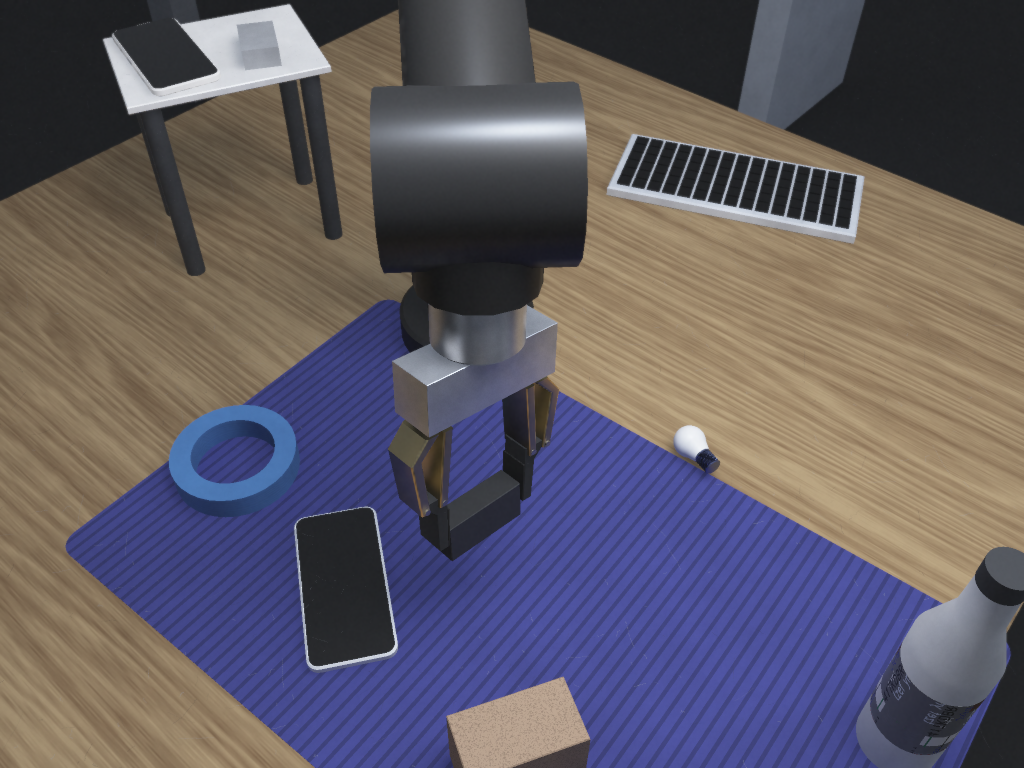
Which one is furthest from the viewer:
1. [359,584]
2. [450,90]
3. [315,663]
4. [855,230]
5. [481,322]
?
[855,230]

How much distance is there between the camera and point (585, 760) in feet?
2.264

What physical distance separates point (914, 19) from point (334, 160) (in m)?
2.727

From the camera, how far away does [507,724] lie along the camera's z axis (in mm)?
672

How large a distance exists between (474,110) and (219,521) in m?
0.498

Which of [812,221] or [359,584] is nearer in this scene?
[359,584]

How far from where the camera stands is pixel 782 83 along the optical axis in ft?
8.587

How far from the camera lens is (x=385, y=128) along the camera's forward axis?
52.4 centimetres

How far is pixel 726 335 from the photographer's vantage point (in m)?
1.044

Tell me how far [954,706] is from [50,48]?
3.281 metres

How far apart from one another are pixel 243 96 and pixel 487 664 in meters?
0.941

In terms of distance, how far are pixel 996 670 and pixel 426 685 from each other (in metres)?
0.405

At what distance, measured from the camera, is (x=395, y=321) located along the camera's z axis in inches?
41.52

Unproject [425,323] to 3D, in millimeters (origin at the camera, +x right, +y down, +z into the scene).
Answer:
(-89, -62, 1001)

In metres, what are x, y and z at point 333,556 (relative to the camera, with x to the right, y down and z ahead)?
(-0.153, 0.148, 0.836)

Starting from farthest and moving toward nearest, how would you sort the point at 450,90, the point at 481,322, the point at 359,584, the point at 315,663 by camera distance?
the point at 359,584, the point at 315,663, the point at 481,322, the point at 450,90

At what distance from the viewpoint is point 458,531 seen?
0.706 metres

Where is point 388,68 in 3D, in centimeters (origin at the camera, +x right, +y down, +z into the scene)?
(-18.2, -46.4, 143.5)

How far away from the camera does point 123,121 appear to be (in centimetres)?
280.2

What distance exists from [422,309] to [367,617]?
34.8cm

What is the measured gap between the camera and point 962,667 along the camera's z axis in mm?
611

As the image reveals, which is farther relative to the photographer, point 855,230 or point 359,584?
point 855,230

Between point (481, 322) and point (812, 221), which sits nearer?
point (481, 322)
